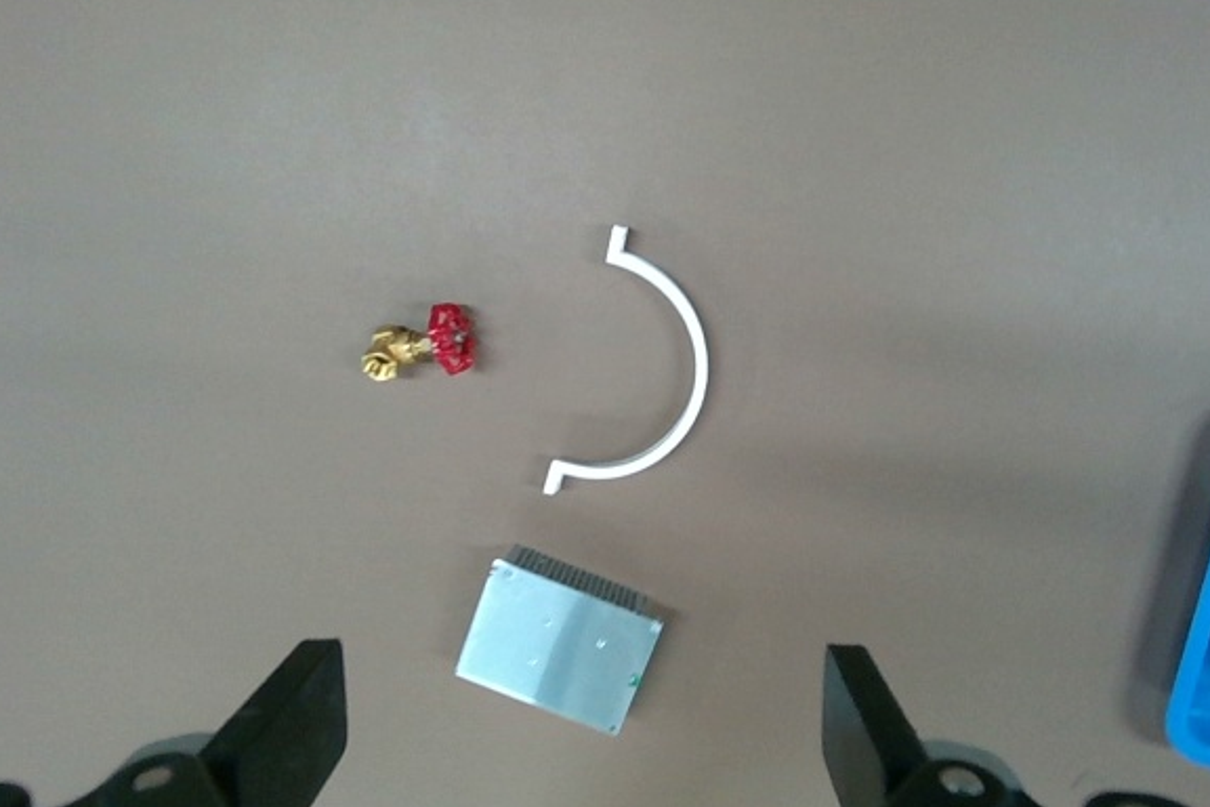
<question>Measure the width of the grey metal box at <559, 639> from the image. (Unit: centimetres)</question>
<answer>12.9 centimetres</answer>
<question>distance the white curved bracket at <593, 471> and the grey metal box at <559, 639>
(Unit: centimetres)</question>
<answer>12.7 centimetres</answer>
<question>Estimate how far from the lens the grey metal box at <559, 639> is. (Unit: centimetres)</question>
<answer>59.4 centimetres</answer>
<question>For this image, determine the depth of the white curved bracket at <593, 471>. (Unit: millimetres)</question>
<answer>583 millimetres</answer>
